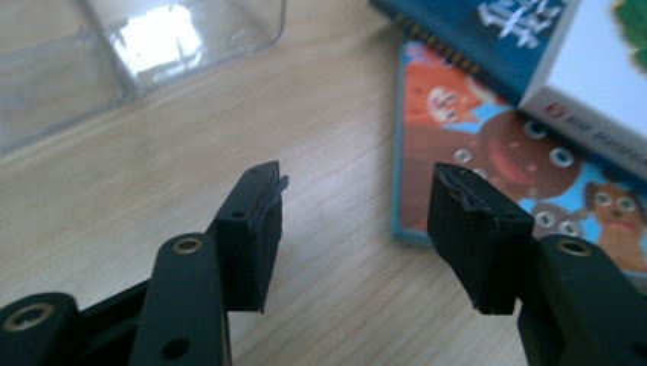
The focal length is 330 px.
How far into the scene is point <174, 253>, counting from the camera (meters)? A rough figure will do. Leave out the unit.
0.07

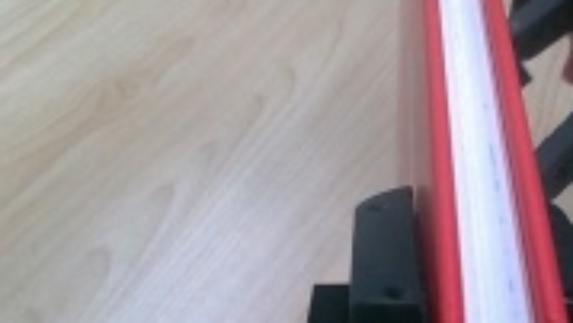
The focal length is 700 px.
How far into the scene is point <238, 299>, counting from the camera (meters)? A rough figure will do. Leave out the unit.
0.34

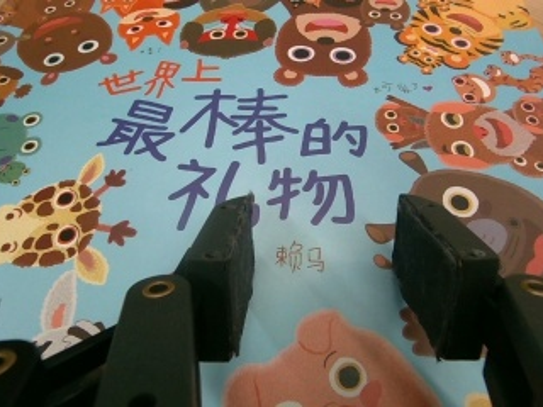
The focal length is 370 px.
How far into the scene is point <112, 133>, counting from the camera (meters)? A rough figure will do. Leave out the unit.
0.15

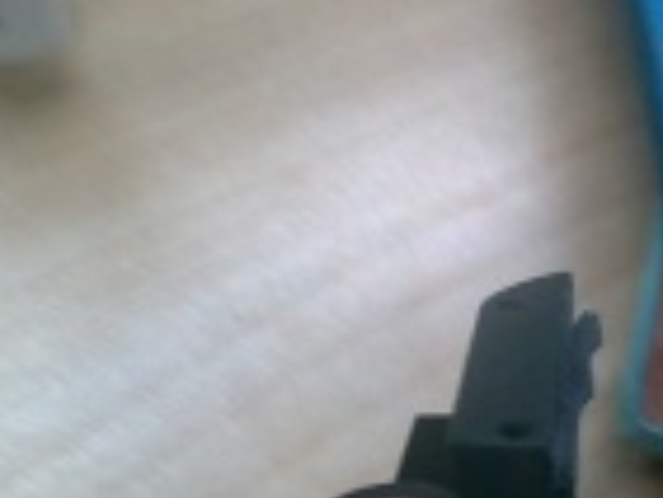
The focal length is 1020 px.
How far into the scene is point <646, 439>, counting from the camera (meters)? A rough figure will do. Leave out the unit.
0.10

